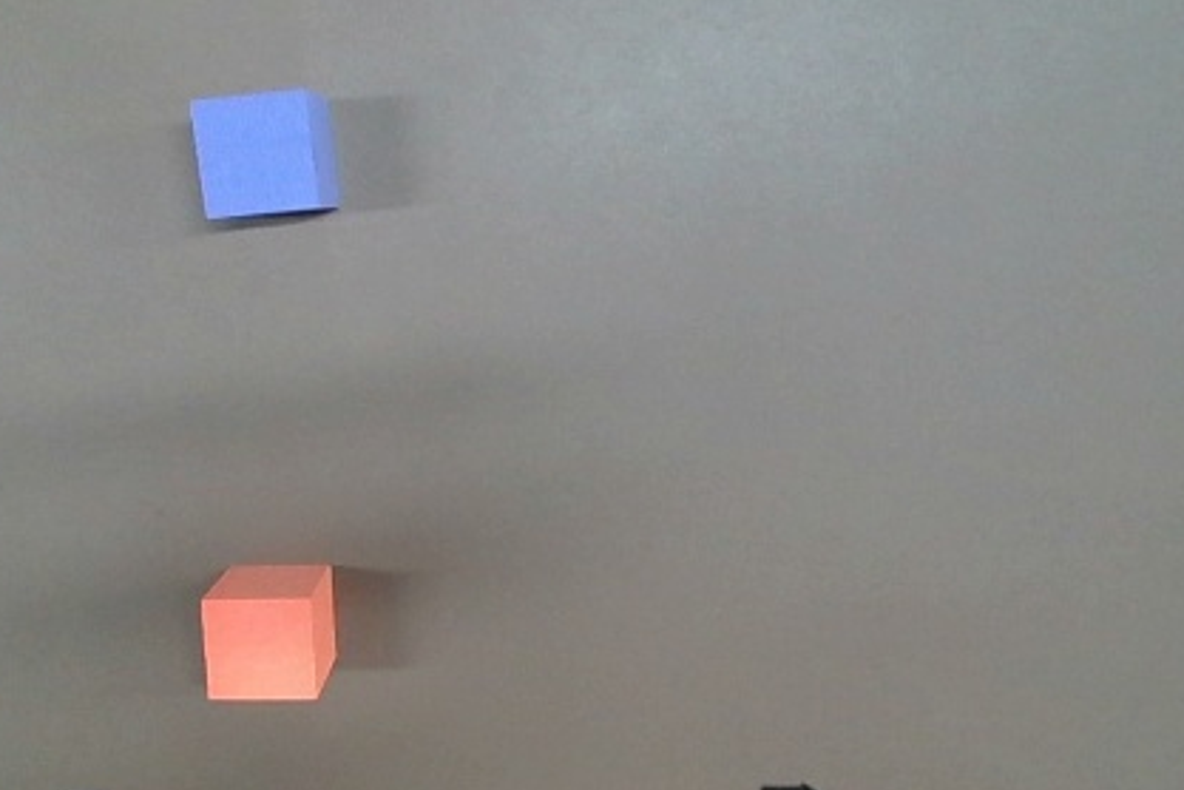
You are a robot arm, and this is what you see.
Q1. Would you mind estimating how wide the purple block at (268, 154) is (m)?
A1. 0.072

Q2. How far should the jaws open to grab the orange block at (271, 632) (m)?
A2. 0.077

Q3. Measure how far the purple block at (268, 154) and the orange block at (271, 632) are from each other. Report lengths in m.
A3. 0.259

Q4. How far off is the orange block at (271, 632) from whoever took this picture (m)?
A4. 0.611

